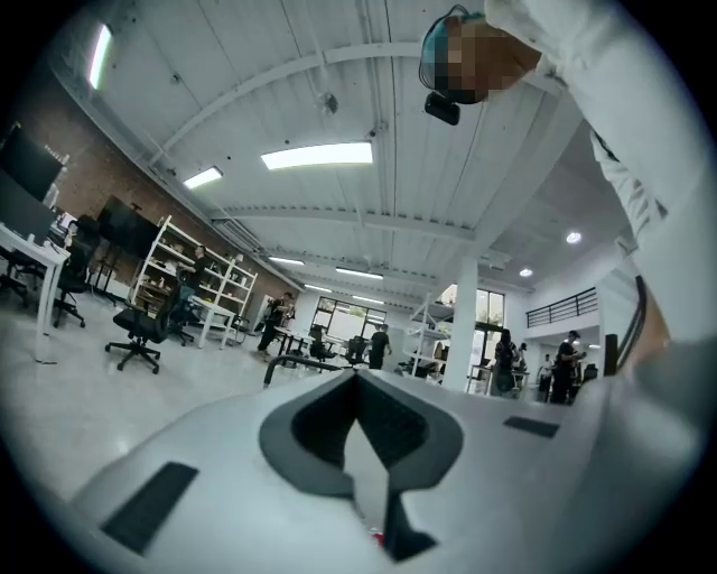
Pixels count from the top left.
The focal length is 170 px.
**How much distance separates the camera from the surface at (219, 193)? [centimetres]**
Around 260 cm.

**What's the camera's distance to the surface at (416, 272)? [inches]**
It's 156 in away.

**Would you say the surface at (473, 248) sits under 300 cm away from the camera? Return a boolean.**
True

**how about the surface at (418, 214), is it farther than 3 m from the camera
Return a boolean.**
False

